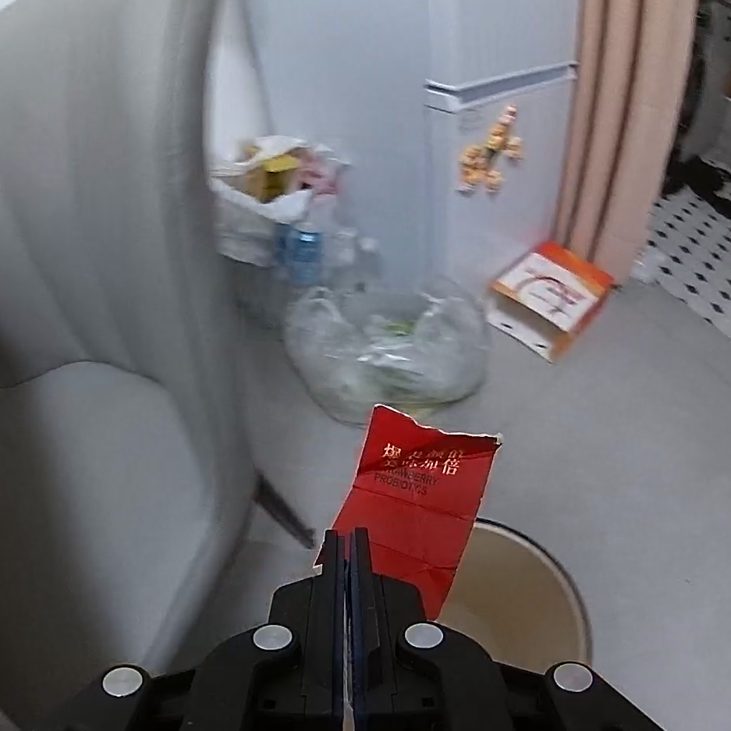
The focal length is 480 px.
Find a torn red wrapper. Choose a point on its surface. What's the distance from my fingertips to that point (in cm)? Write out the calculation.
Where the fingertips would meet: at (339, 547), depth ≈ 13.1 cm
Torn red wrapper: at (420, 480), depth ≈ 16.7 cm
Forward = object depth - fingertip depth = 16.7 - 13.1 = 3.6 cm
Right of the fingertips ≈ 2.9 cm
Down from the fingertips ≈ -1.4 cm
Straight-line distance = √(forward² + right² + down²) = √(3.6² + 2.9² + (-1.4)²) = 4.8 cm
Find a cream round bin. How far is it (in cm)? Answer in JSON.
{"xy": [512, 600], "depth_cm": 45.6}
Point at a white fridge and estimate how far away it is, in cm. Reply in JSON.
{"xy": [395, 37], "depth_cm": 57.6}
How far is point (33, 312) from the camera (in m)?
0.491
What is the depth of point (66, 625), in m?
0.368
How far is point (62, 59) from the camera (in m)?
0.293
